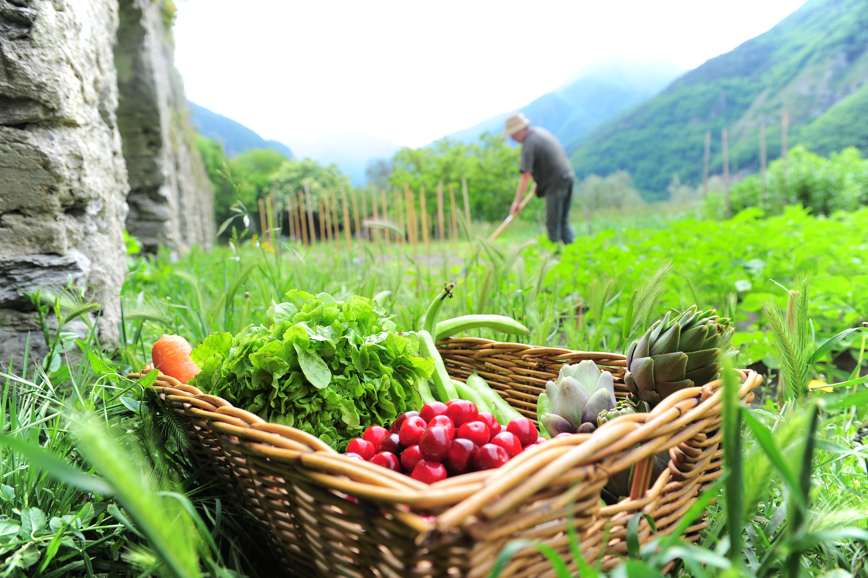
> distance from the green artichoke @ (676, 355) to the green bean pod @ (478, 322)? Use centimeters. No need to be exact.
approximately 28 centimetres
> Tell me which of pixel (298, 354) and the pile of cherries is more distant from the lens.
pixel (298, 354)
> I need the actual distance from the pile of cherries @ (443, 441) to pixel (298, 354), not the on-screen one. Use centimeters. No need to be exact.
approximately 16 centimetres
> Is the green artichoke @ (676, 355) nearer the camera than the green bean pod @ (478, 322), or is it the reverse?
the green artichoke
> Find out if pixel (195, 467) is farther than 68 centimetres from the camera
nope
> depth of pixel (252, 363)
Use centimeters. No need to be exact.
approximately 50 centimetres
